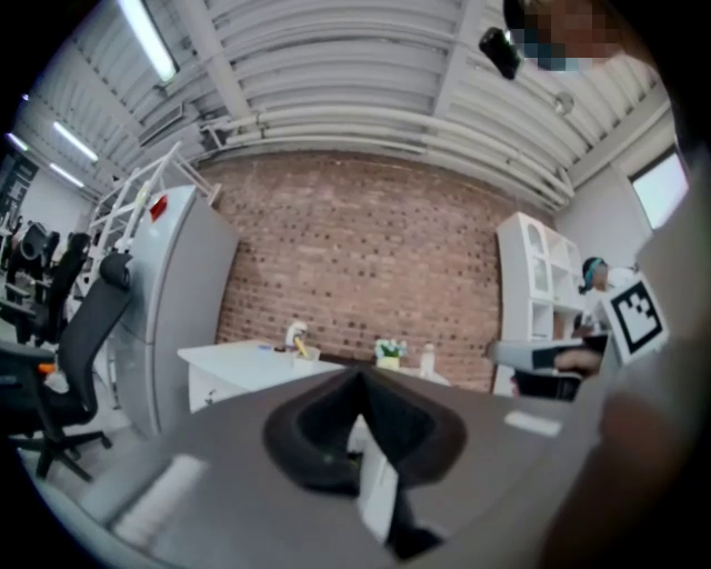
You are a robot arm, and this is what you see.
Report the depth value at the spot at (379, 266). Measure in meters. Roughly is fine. The depth is 1.12m.
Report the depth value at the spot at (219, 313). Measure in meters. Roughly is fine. The depth is 1.04m.
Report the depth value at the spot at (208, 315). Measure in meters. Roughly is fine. The depth is 0.87m.
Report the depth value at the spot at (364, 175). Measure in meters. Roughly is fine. The depth is 1.28m.
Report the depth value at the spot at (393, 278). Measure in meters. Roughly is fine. The depth is 1.10m.
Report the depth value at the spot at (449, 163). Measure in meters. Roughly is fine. The depth is 1.30m.
